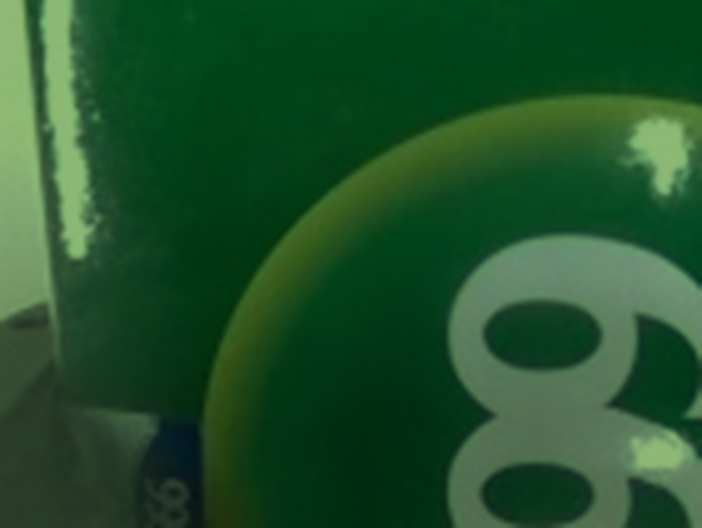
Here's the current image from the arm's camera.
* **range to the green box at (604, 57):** 6.9 centimetres
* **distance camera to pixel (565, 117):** 7.0 centimetres
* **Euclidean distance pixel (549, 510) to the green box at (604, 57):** 3.1 centimetres
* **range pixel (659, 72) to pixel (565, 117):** 0.7 centimetres
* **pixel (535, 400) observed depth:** 7.4 centimetres
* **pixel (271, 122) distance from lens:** 7.3 centimetres
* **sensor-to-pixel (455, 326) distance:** 7.4 centimetres
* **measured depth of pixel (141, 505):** 8.1 centimetres
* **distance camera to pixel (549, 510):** 7.5 centimetres
